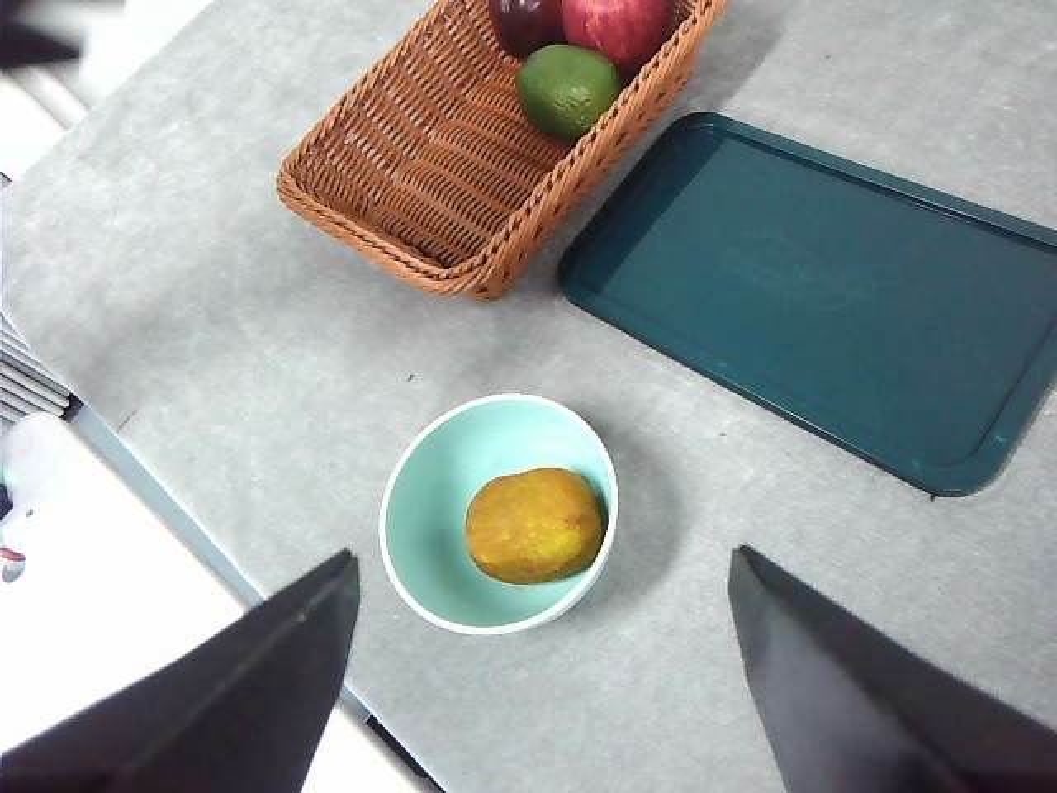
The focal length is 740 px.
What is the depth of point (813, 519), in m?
0.371
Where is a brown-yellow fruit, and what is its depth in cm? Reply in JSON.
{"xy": [535, 526], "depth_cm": 36.2}
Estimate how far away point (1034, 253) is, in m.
0.397
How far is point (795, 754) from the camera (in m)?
0.098
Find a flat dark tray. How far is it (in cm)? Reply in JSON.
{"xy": [826, 296], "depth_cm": 41.8}
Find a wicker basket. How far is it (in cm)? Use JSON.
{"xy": [461, 157], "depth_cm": 53.6}
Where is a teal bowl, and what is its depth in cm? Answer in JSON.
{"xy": [431, 516], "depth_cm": 39.3}
